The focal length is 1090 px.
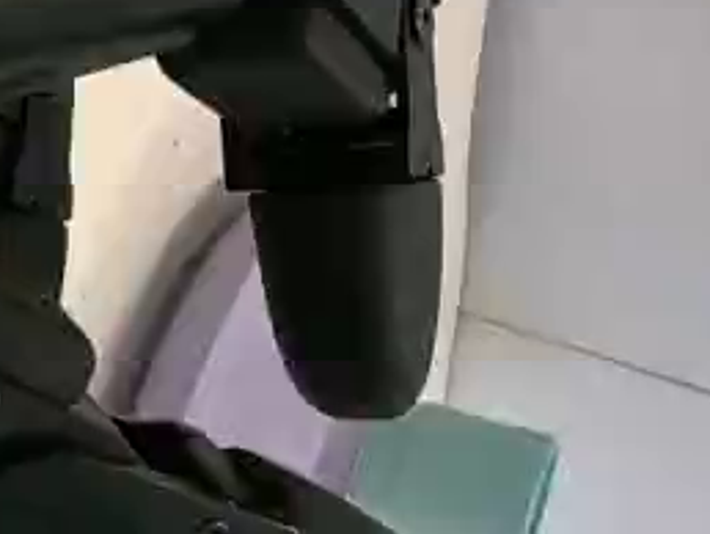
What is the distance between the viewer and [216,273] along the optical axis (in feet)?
1.055

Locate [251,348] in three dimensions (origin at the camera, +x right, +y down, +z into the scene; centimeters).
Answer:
(-3.8, 2.9, 38.9)

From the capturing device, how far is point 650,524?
0.728 meters

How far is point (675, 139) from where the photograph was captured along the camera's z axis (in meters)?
0.597

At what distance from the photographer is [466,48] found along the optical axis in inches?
22.97

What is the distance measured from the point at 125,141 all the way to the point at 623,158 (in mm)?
394

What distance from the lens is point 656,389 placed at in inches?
26.68

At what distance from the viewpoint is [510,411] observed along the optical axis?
74.2cm

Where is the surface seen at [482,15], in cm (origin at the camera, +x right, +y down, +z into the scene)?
(6.8, -13.7, 59.8)

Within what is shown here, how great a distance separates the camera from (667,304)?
647 mm

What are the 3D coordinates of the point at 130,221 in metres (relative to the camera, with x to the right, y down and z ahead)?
(-0.062, -0.013, 0.298)

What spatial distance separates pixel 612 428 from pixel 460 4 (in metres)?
0.303

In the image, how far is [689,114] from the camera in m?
0.587

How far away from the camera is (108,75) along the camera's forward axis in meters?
0.266
